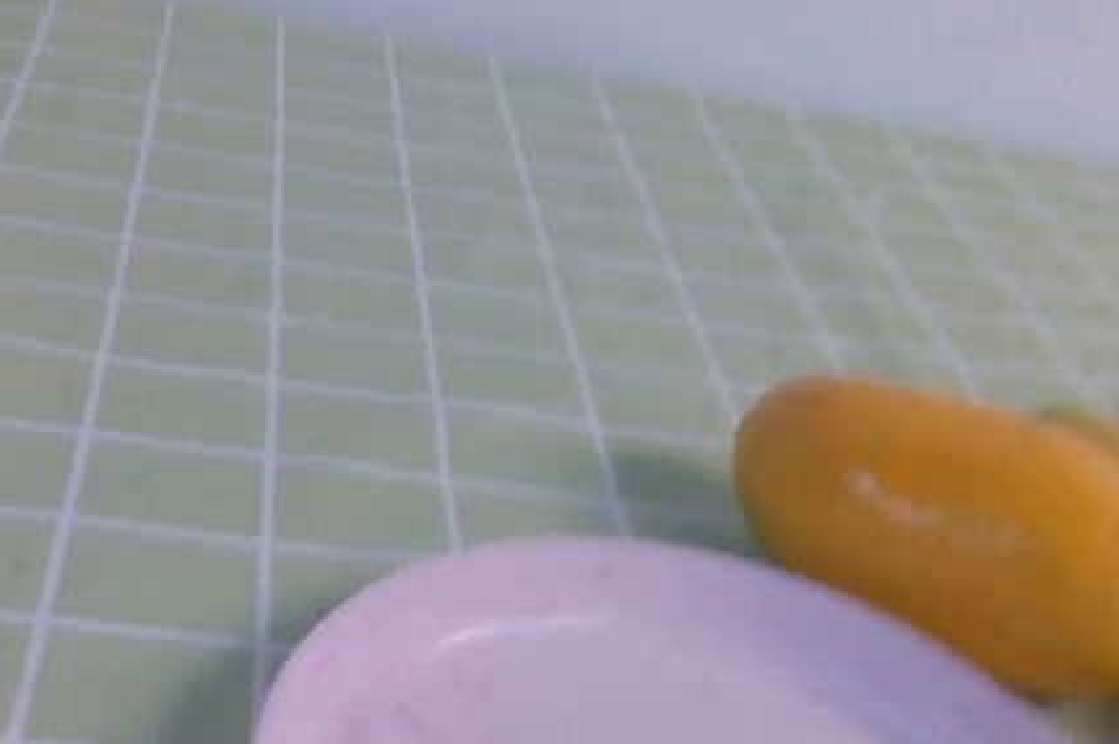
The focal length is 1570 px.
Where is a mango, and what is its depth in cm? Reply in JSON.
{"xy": [977, 518], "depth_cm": 37.5}
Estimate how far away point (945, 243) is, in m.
0.649
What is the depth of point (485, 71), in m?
0.721
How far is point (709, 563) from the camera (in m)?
0.379
